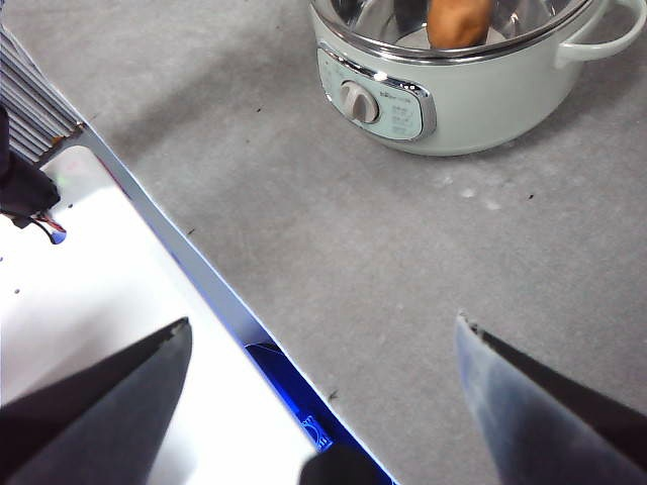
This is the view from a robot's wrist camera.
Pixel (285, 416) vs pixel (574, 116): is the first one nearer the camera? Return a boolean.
true
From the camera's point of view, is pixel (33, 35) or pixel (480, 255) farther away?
pixel (33, 35)
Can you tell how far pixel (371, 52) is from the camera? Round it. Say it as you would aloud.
thirty-five centimetres
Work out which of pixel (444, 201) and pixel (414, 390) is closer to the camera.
pixel (414, 390)
